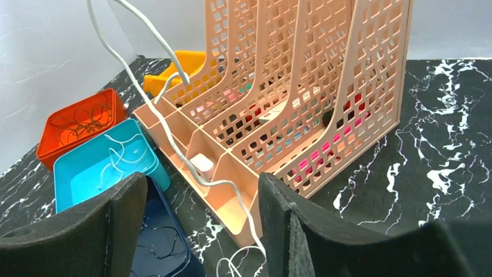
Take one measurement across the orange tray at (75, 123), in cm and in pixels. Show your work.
Actual size ≈ 22.0 cm
Opposite edges: (36, 153), (118, 95)
Size in pixels = √((118 − 36)² + (153 − 95)²) = 100 px
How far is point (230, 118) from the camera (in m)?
0.51
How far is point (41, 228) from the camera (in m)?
0.08
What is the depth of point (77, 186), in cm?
60.5
